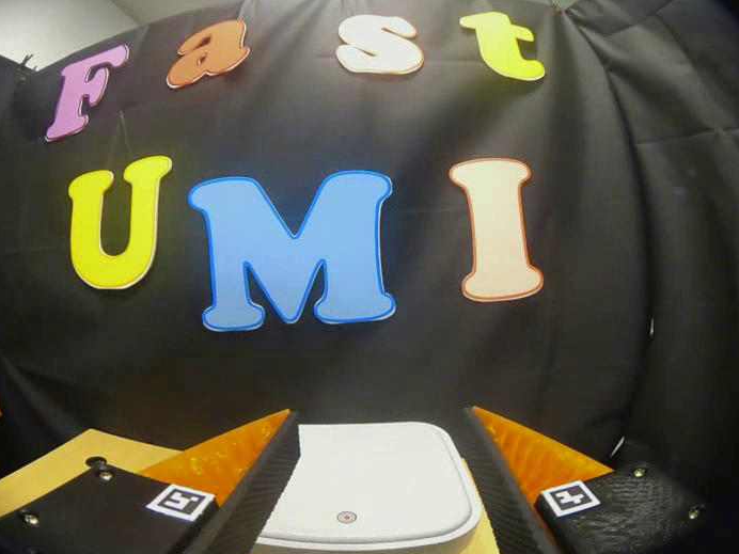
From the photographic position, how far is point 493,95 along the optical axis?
611 millimetres

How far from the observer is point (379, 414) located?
610 mm

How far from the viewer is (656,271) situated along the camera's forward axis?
0.573 metres

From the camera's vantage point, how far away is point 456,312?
2.009ft

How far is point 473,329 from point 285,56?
29.28 inches

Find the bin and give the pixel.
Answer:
(368, 499)

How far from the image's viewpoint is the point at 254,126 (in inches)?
22.37

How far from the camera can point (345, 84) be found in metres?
0.580

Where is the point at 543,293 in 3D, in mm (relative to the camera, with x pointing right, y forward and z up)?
(349, 629, -38)

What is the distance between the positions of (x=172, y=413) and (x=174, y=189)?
0.521m

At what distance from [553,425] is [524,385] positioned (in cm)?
15.7

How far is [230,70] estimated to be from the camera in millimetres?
558

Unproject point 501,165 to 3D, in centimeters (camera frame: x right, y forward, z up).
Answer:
(26.0, 61.1, 25.0)

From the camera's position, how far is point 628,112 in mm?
596

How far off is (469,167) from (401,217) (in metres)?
0.179
